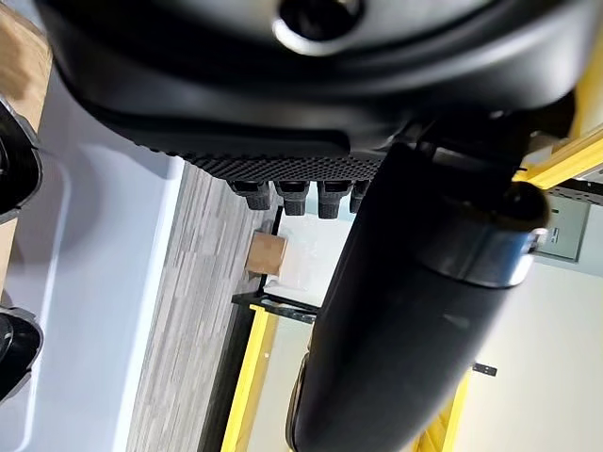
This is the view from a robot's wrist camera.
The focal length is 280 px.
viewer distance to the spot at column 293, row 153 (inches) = 2.5
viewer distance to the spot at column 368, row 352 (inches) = 2.4
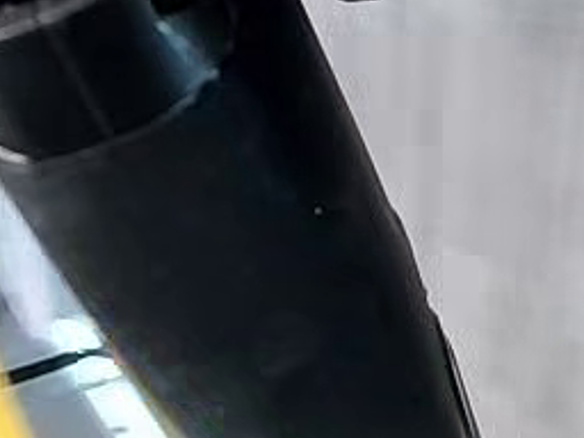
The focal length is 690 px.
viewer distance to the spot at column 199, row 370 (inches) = 2.6
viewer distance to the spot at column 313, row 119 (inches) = 2.4
